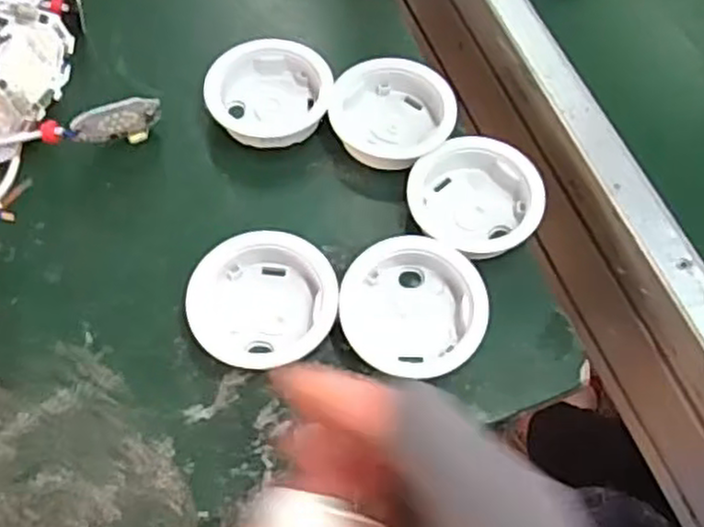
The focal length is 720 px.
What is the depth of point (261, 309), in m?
0.36
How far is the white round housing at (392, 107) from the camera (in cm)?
42.5
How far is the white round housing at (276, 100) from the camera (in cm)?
43.0
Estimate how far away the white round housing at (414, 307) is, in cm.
37.0
